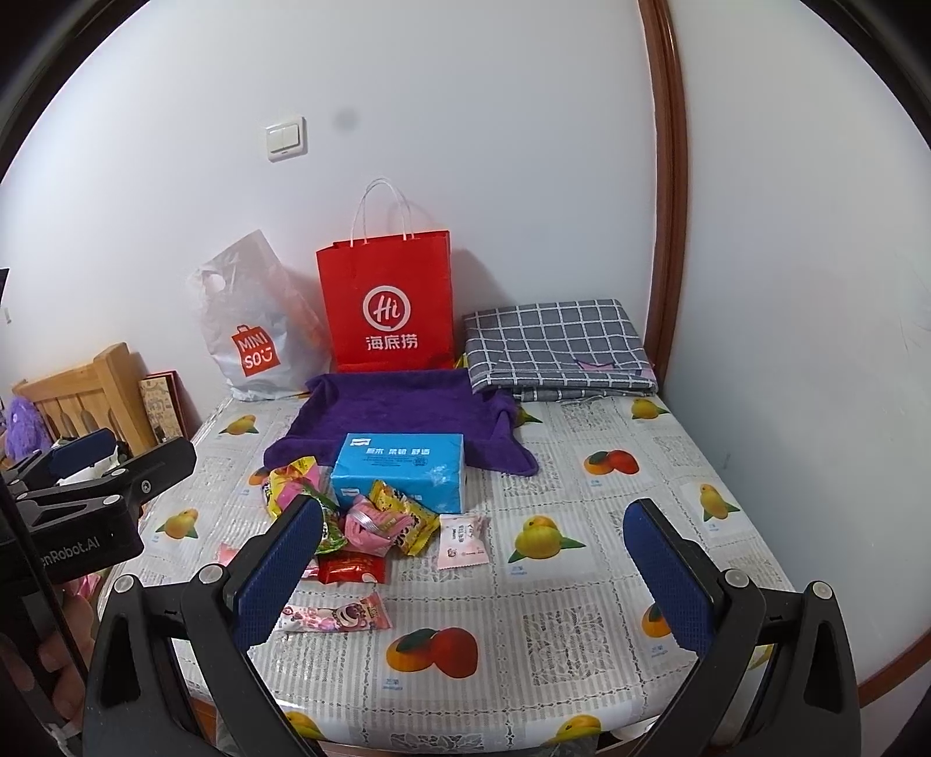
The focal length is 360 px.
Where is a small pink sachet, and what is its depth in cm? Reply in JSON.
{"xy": [461, 538], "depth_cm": 36.2}
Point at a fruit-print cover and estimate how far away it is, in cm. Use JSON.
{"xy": [582, 581], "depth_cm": 32.3}
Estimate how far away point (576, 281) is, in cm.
72.6
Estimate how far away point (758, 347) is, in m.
0.464
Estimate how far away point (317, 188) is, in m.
0.589
